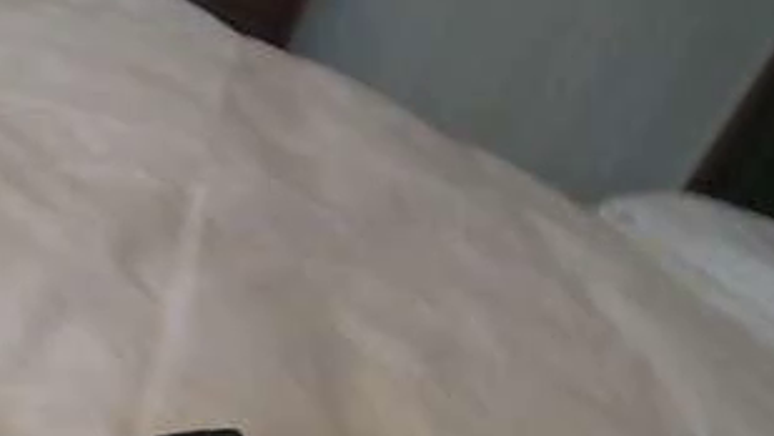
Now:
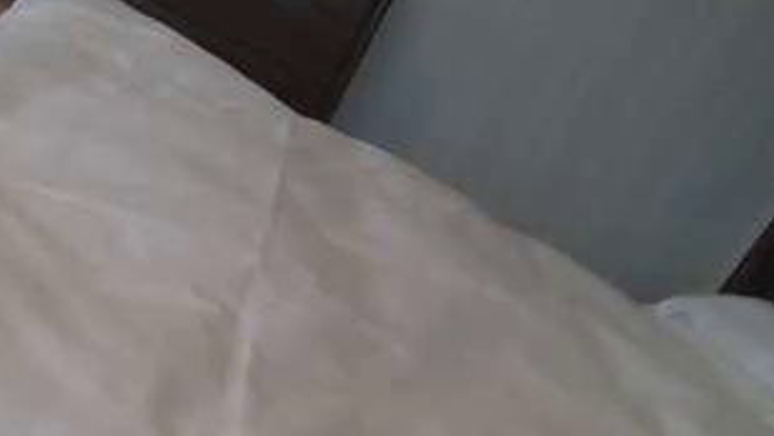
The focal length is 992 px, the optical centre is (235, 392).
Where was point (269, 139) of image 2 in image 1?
[215, 55]
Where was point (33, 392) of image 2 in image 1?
[9, 239]
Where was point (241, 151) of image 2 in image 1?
[189, 64]
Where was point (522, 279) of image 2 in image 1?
[462, 176]
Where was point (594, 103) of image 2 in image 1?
[542, 27]
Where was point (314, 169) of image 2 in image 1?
[260, 81]
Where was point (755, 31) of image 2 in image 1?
out of view
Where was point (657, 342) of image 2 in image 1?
[595, 232]
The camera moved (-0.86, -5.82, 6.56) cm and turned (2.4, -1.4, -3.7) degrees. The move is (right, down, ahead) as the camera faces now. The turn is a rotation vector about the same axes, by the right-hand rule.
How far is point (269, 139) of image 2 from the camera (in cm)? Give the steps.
In image 1: (215, 55)
Lens distortion: small
With the camera's turn undone = (215, 55) rotated by (-2.4, 1.4, 3.7) degrees = (260, 101)
Parallax in y = 101 − 139 = -38 px
Pixels from centre = 101 − 392 = -291 px
Depth = (focal length × move down − pixels from centre × move ahead) / parallax = (992 × (-5.82) − (-291) × 6.56) / (-38) = (-5773.44 − (-1908.96)) / (-38) = -3864.48 / (-38) = 101.7 cm
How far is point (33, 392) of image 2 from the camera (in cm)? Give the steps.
In image 1: (9, 239)
Lens distortion: small
With the camera's turn undone = (9, 239) rotated by (-2.4, 1.4, 3.7) degrees = (44, 269)
Parallax in y = 269 − 392 = -123 px
Pixels from centre = 269 − 392 = -123 px
Depth = (focal length × move down − pixels from centre × move ahead) / parallax = (992 × (-5.82) − (-123) × 6.56) / (-123) = (-5773.44 − (-806.88)) / (-123) = -4966.56 / (-123) = 40.4 cm
